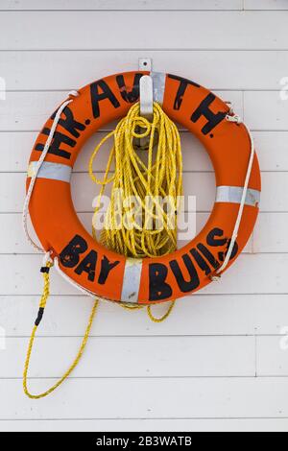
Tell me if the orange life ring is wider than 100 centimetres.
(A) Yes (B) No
(B) No

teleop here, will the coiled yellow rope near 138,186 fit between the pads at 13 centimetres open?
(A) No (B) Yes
(A) No

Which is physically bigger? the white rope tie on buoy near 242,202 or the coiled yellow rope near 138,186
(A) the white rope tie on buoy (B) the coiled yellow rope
(B) the coiled yellow rope

